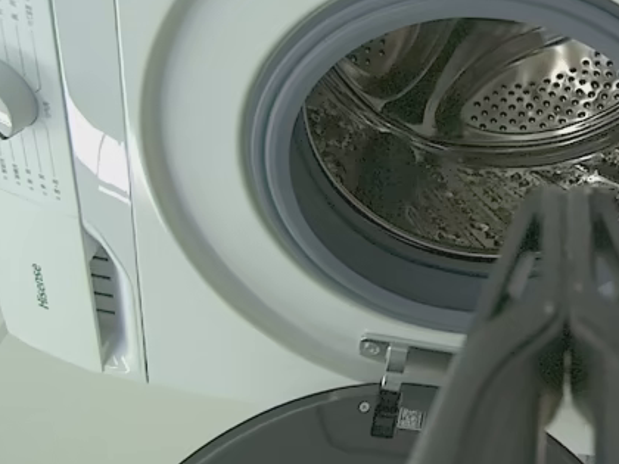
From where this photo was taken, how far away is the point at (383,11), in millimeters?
Somewhere near 450 millimeters.

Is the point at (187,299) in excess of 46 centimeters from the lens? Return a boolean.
True

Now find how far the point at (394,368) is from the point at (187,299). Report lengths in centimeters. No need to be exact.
About 18 centimeters apart.

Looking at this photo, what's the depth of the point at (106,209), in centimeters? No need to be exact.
About 62 centimeters.

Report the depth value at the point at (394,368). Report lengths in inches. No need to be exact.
Depth: 27 inches.

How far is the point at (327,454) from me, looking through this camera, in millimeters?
I'd estimate 631 millimeters.

